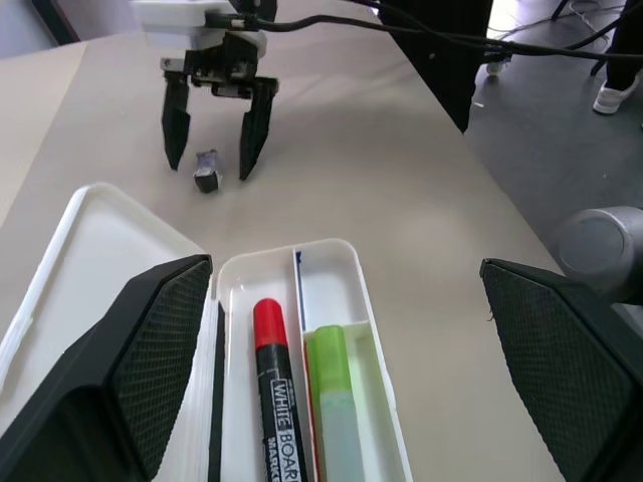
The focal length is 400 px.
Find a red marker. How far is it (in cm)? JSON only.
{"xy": [279, 419], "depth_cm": 17.3}
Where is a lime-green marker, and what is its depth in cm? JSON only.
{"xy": [343, 462], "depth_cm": 15.5}
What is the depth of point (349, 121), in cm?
35.6
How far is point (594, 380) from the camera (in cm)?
6.3
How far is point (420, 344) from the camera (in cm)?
20.5
